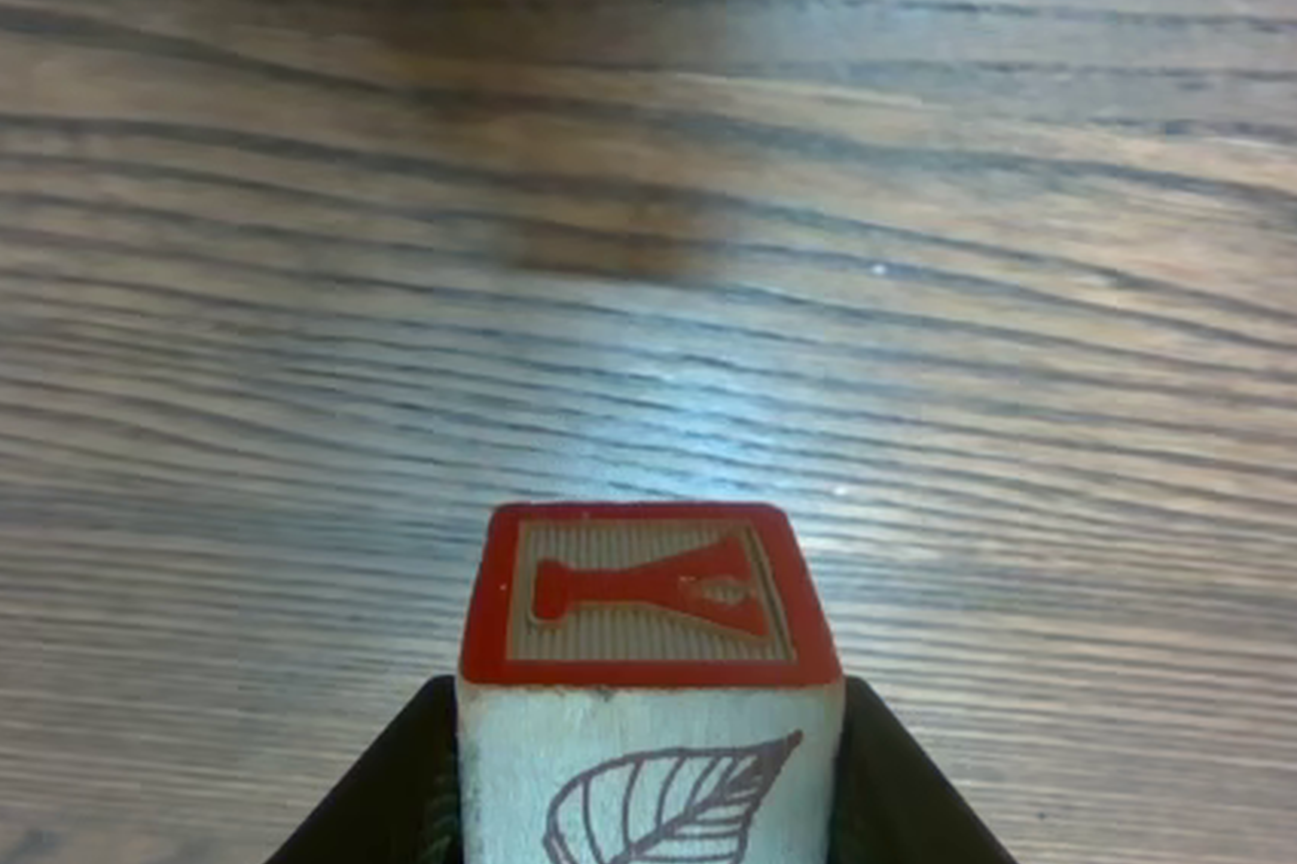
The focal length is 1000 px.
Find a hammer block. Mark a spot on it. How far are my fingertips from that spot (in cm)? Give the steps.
Where the fingertips would meet: at (623, 732), depth: about 9.5 cm
Hammer block: at (651, 685), depth: about 7.5 cm
Ahead = object depth - fingertip depth = 7.5 - 9.5 = -2.0 cm
Right of the fingertips: about 0.2 cm
Down from the fingertips: about -1.1 cm
Distance = sqrt(ahead^2 + right^2 + down^2) = sqrt((-2.0)^2 + 0.2^2 + (-1.1)^2) = 2.3 cm
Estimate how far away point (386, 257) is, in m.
0.131
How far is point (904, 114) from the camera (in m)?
0.121
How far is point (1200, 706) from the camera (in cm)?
17.8
